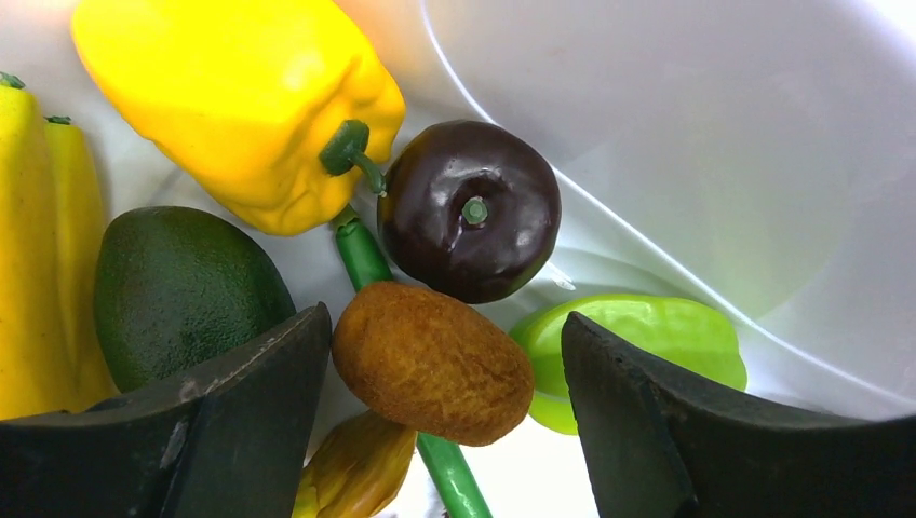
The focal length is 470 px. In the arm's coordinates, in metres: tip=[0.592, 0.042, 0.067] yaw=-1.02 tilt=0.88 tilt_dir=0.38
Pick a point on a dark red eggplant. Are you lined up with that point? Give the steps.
Dark red eggplant: at (469, 207)
Going straight down, the gripper lands at: (443, 322)
Gap right in the picture ≈ 0.005 m
Gap up in the picture ≈ 0.035 m
Picture right, in the arm's axes = (cos(yaw), sin(yaw)) = (cos(-1.02), sin(-1.02)) = (0.523, -0.852)
Picture up, in the arm's axes = (-sin(yaw), cos(yaw)) = (0.852, 0.523)
Move = gap right × picture right + gap up × picture up = 0.005 × (0.523, -0.852) + 0.035 × (0.852, 0.523) = (0.032, 0.014) m
Goal = tip + move = (0.592, 0.042) + (0.032, 0.014) = (0.624, 0.056) m
Distance to move = √(0.032² + 0.014²) = 0.035 m
Lined up (within 0.02 m)? 0.035 ≥ 0.02, so no
